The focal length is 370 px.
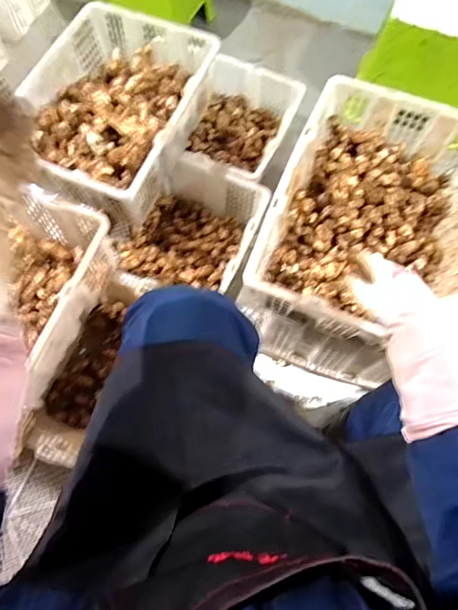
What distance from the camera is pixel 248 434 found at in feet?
1.355

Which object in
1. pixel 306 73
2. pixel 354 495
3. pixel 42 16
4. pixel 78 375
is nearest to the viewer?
pixel 354 495

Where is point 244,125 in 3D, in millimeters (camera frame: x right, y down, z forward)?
(46, -520, 1064)

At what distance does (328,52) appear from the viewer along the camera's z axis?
1322 millimetres

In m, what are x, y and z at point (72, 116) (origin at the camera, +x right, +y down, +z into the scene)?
(-0.332, -0.400, 0.781)

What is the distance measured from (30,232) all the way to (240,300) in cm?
51.5

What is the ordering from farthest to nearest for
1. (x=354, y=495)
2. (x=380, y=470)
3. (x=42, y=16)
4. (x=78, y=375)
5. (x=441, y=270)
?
(x=42, y=16) > (x=78, y=375) > (x=441, y=270) > (x=380, y=470) > (x=354, y=495)

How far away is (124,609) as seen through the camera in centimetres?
18.8

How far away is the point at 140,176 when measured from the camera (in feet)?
2.415

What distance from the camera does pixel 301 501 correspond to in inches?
14.76

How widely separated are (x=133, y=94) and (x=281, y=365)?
0.728 meters

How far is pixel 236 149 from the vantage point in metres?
1.040

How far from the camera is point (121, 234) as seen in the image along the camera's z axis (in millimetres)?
1036

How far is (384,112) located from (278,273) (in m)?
0.390

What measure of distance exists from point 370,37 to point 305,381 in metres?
1.241

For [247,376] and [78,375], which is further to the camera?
[78,375]

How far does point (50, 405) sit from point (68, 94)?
698 millimetres

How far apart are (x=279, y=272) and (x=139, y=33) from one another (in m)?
0.716

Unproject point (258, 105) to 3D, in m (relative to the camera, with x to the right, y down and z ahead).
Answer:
(0.091, -0.617, 1.140)

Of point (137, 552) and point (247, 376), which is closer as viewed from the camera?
point (137, 552)

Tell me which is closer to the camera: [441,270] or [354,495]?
[354,495]

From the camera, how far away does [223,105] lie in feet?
3.570

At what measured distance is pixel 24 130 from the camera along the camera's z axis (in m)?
0.271
